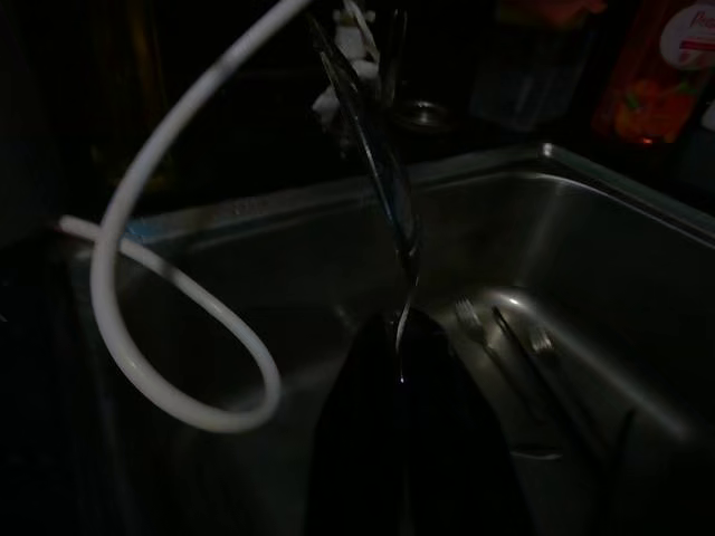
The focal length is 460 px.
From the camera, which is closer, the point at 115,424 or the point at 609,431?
the point at 115,424

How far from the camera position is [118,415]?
21.4 centimetres

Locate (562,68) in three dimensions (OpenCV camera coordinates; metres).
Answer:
(0.221, -0.217, 0.495)

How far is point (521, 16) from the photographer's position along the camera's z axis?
46.6 centimetres

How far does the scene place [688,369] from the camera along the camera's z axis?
17.27 inches

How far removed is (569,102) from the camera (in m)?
0.56

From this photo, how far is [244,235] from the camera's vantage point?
1.124 feet

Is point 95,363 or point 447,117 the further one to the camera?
point 447,117

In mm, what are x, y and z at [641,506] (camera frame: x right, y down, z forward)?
(241, 206, 387)

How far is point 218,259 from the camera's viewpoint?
34.0cm

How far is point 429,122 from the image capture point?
524mm

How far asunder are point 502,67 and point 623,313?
0.30 m

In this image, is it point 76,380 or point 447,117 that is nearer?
point 76,380

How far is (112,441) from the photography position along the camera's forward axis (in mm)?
194

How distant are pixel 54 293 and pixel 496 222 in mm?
405

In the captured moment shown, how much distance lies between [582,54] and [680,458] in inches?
17.02

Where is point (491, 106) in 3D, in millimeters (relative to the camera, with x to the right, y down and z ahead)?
(152, -187, 531)

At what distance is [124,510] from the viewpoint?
16.6cm

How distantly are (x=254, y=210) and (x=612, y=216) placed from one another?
0.36m

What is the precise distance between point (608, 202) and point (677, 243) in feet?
0.24

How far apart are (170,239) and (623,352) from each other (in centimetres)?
46.4
